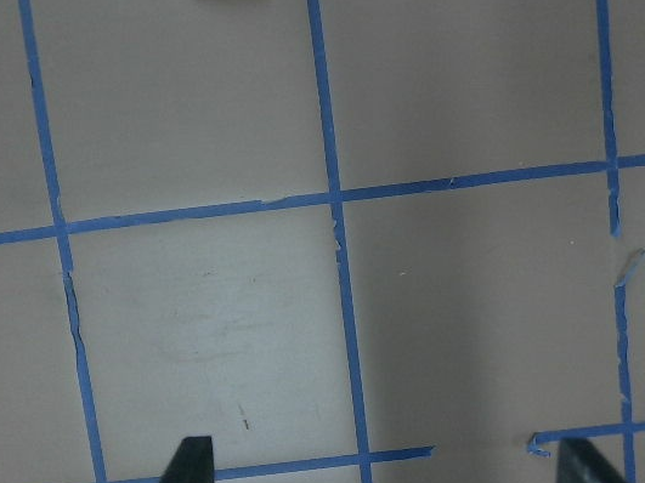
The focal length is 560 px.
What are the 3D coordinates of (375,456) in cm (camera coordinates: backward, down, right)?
(-50.8, 19.6, 4.8)

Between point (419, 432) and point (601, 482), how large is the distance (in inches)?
15.97

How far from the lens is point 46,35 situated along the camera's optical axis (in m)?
0.480

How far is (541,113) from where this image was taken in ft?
1.573

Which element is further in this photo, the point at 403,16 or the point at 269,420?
the point at 269,420

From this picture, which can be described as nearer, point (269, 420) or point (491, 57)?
point (491, 57)

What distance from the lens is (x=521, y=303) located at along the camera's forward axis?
19.44 inches

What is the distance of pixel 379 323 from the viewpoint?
1.631 ft

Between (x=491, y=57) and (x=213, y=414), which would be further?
(x=213, y=414)

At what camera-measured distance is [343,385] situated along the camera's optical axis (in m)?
0.503

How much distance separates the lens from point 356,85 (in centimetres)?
48.0

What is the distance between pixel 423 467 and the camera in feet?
1.667

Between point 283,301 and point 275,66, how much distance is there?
202 millimetres

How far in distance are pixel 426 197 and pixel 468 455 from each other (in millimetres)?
238

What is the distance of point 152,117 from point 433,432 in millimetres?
371

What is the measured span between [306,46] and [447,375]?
1.023ft

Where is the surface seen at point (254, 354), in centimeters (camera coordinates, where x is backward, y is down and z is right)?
(-50.1, 10.1, -6.0)

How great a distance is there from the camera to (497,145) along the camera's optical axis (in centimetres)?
48.2

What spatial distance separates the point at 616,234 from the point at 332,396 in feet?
0.947

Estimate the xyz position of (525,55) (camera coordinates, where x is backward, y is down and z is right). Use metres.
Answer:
(-0.475, -0.158, 0.172)

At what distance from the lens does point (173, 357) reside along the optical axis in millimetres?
503
